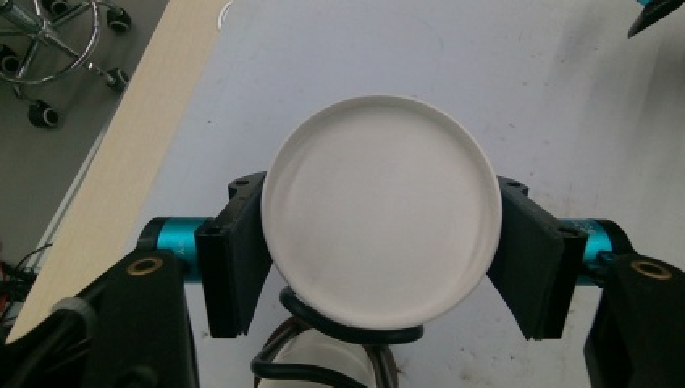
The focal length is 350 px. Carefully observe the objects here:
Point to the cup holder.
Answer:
[359, 335]

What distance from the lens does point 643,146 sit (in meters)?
0.298

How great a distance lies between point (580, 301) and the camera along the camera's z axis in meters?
0.275

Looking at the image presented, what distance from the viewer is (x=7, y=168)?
0.996 meters

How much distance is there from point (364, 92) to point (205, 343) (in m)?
0.247

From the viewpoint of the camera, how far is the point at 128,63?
103.6 cm

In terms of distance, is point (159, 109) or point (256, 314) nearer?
point (256, 314)

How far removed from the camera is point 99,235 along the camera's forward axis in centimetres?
31.4

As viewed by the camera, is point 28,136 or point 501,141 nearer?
point 501,141

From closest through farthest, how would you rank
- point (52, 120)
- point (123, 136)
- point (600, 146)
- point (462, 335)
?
point (462, 335) < point (600, 146) < point (123, 136) < point (52, 120)

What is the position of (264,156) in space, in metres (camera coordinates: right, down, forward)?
(-0.068, -0.033, 0.303)

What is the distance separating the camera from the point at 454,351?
10.69 inches

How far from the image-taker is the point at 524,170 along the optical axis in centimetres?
29.6

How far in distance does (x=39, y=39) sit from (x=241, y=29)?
96.3 cm

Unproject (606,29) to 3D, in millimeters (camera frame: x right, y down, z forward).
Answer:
(241, -150, 317)

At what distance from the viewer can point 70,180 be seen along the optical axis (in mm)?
981

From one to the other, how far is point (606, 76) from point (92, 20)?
1166 millimetres

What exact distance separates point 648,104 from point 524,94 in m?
0.108
